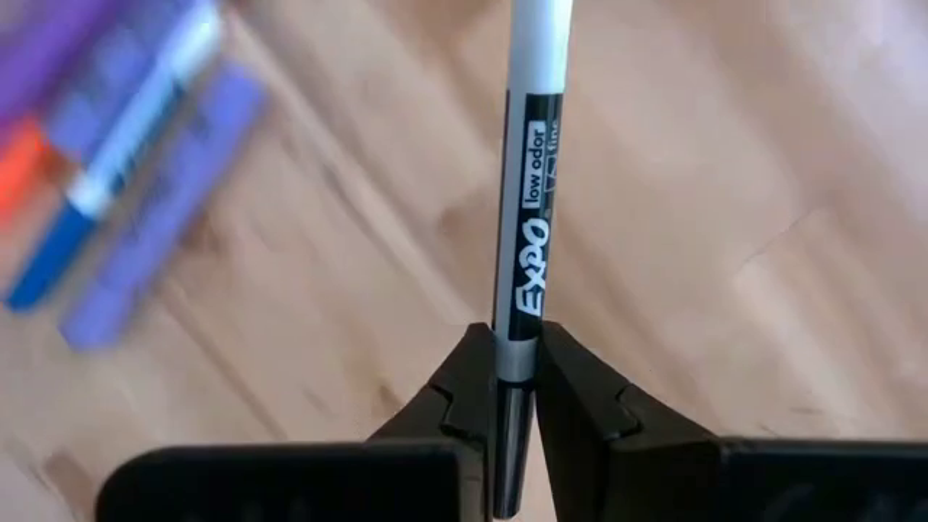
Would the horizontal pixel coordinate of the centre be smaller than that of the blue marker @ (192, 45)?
no
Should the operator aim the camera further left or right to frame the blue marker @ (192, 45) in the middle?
left
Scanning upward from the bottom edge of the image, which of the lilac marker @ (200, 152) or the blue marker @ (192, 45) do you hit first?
the lilac marker
